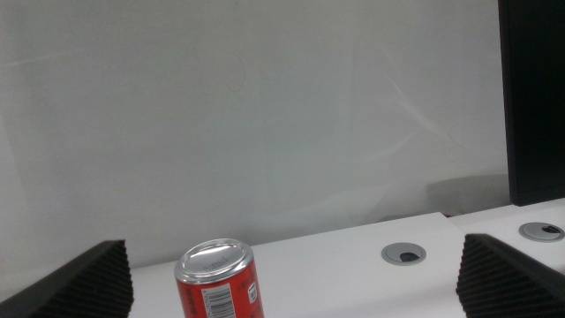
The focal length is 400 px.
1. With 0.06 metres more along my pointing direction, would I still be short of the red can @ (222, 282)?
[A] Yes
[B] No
A
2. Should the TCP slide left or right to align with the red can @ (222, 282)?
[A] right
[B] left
B
